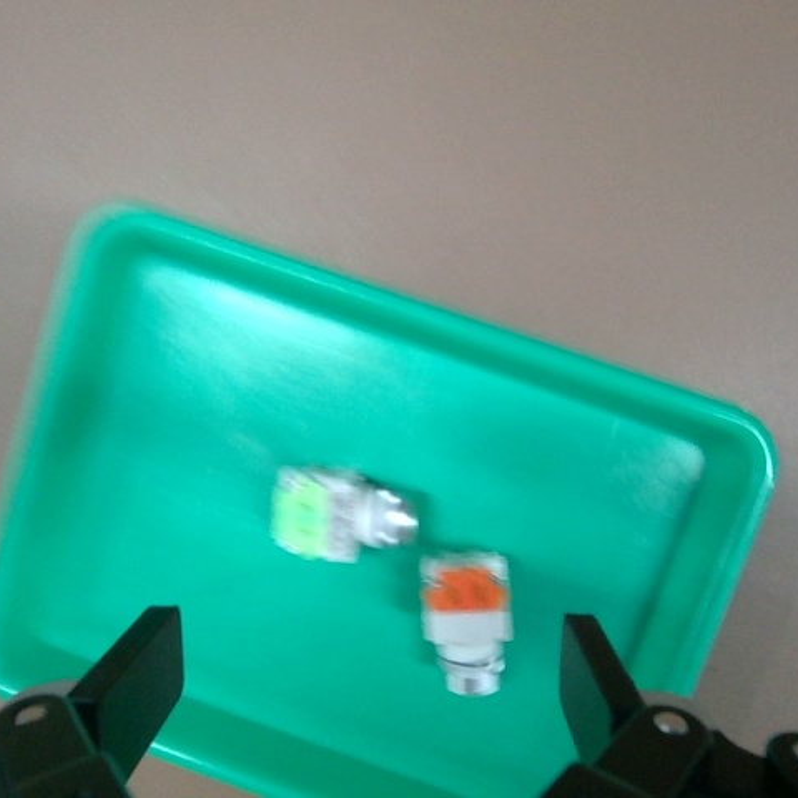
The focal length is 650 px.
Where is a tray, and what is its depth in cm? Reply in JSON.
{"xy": [140, 401], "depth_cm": 32.5}
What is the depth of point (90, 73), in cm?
31.1
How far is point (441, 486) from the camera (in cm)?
31.9
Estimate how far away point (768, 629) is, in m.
0.317
